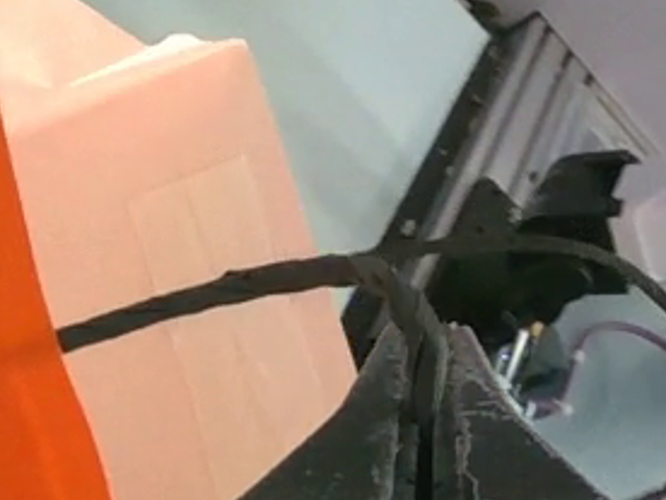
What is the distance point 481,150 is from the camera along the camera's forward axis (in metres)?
0.783

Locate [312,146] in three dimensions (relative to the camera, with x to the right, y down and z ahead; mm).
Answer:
(-11, -68, 679)

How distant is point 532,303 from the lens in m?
0.638

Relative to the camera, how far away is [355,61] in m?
0.734

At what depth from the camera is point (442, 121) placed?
0.772m

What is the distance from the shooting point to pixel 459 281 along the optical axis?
67.4 centimetres

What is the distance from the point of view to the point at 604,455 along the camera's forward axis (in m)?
0.752

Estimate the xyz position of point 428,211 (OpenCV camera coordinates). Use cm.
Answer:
(6.8, -2.8, 72.3)

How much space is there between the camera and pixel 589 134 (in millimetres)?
885

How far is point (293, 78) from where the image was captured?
2.259 feet

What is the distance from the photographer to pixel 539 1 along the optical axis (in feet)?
2.921
